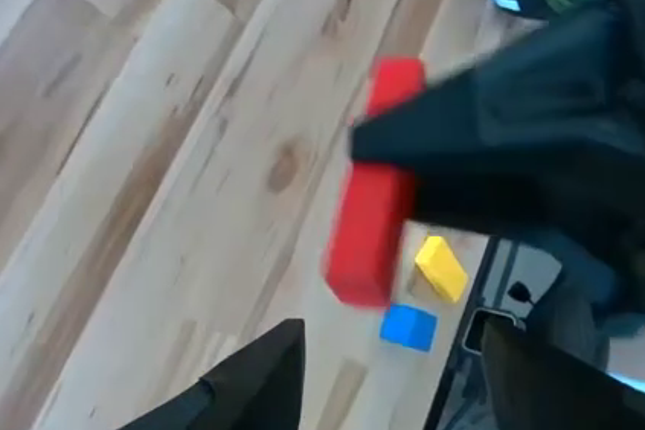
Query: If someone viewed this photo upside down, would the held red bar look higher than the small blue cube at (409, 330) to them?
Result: no
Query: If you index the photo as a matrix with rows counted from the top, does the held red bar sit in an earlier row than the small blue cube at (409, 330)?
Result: yes
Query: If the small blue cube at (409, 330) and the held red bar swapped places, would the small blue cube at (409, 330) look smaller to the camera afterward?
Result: no
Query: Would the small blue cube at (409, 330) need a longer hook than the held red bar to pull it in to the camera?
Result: yes
